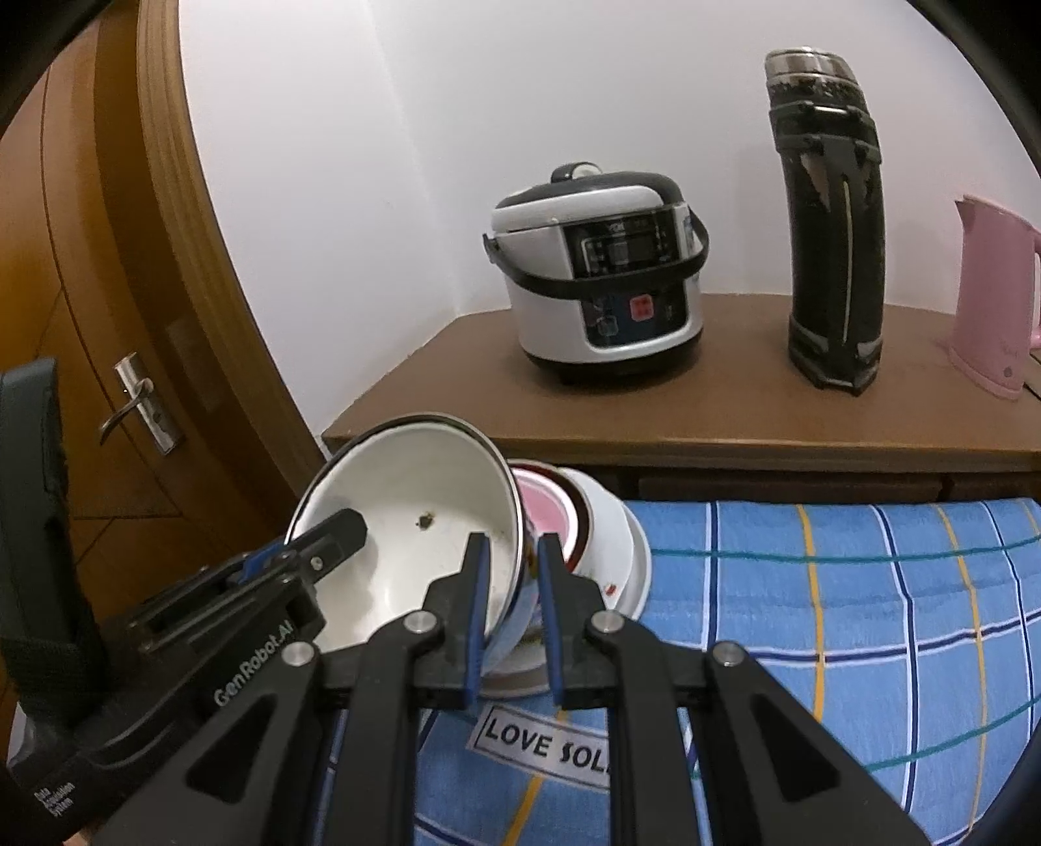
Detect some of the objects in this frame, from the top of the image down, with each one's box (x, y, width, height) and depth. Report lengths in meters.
white rice cooker: [485, 162, 224, 217], 0.311 m
white plate: [560, 468, 75, 142], 0.245 m
white plate: [480, 503, 173, 196], 0.212 m

